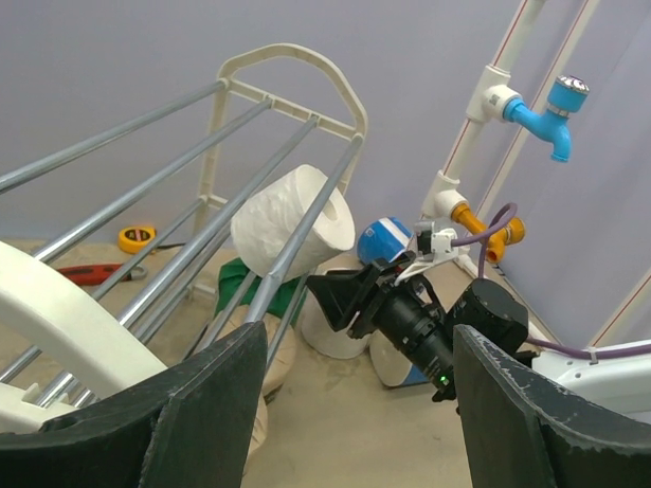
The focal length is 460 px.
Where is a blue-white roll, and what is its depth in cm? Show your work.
Position in the image: (383, 240)
Opposite edges: (359, 259), (404, 225)
Apparent size = sqrt((404 - 359)^2 + (259 - 225)^2) = 56 px
True size ≈ 11.6 cm
Depth = focal length * true size / apparent size = 460 * 11.6 / 56 = 95.3 cm
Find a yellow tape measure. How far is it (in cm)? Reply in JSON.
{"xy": [130, 238], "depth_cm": 75.4}
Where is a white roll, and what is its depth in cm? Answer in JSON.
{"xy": [271, 212], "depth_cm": 49.6}
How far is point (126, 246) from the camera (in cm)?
74.7
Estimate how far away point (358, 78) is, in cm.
76.9
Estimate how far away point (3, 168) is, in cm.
65.0
